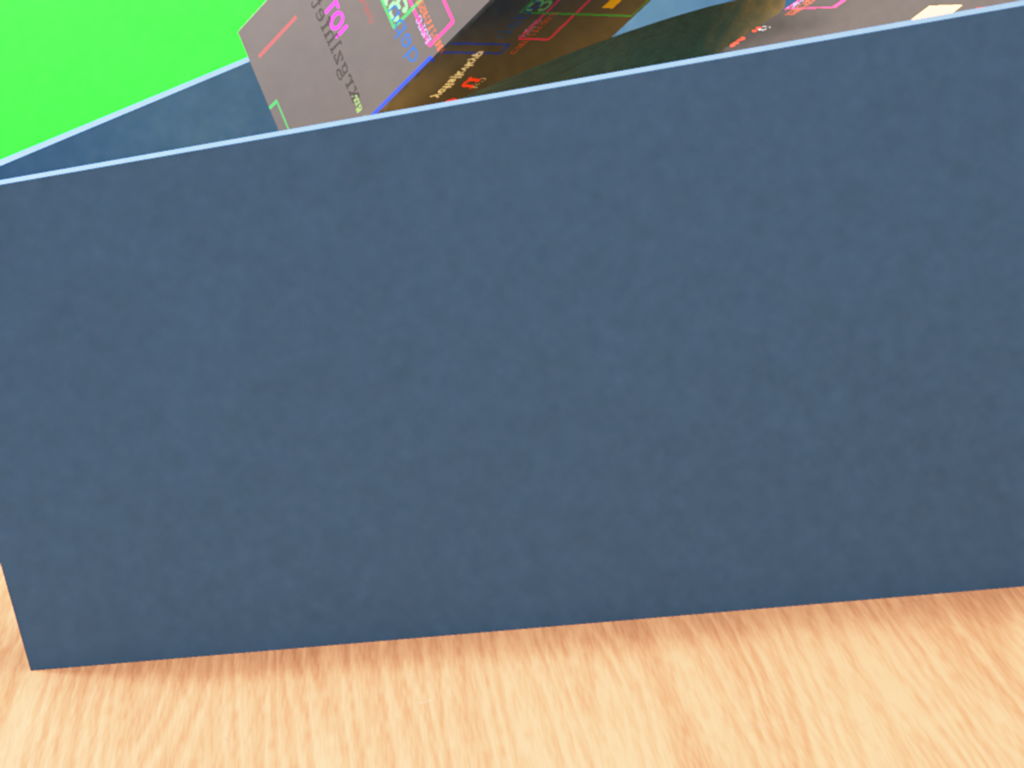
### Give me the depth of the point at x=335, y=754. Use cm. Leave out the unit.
86

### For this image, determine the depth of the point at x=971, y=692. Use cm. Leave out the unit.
79

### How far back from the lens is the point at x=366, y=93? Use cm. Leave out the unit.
100

